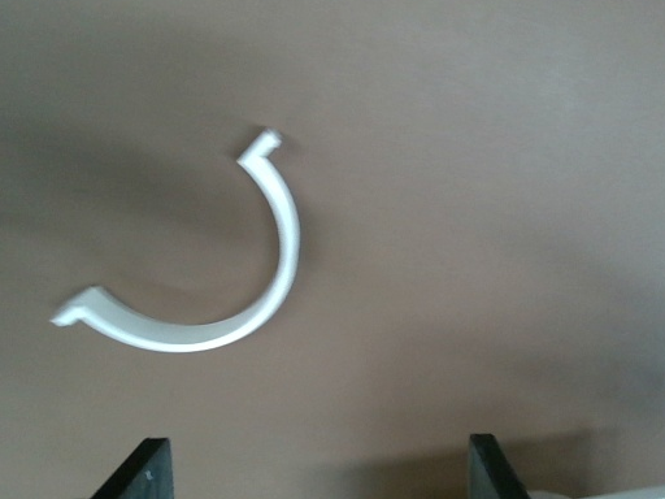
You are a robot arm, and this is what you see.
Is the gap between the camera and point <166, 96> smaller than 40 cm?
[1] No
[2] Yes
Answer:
2
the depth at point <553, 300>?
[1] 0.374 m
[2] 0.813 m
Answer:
1
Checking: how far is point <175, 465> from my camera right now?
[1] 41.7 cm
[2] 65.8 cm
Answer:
1
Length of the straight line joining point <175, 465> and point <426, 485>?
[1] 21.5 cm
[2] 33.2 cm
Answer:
1
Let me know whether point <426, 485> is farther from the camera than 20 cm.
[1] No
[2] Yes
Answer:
2
